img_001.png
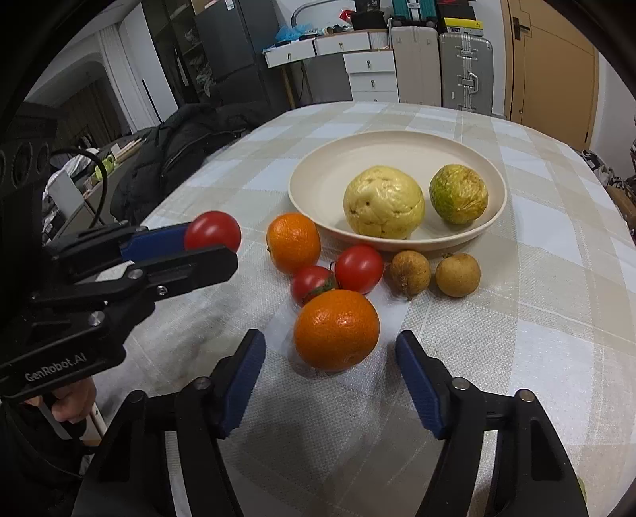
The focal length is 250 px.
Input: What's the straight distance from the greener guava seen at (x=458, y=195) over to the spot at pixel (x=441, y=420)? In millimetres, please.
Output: 141 mm
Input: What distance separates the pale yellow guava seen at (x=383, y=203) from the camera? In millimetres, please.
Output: 137 mm
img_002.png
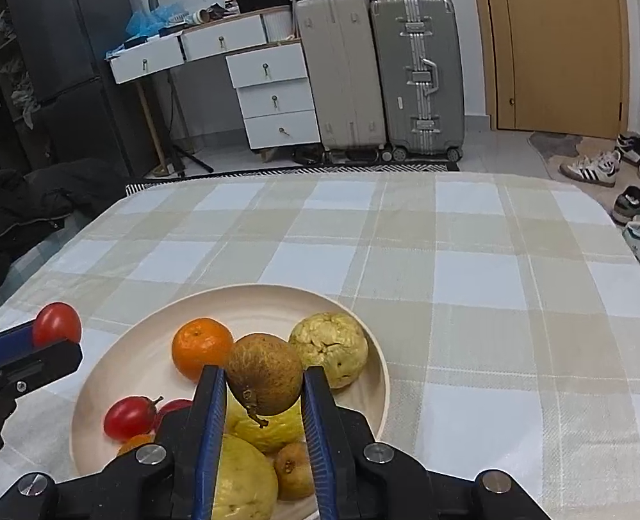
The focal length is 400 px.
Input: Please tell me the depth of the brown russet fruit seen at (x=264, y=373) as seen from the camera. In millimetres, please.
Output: 116 mm
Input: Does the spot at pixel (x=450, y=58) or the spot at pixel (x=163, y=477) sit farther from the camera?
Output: the spot at pixel (x=450, y=58)
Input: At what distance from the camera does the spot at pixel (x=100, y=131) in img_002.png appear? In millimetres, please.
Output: 1886 mm
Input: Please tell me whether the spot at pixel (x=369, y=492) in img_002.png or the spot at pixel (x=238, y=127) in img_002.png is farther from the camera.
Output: the spot at pixel (x=238, y=127) in img_002.png
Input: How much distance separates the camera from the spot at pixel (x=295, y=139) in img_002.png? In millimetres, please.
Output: 1845 mm
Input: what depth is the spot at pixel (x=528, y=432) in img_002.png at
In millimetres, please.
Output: 195 mm
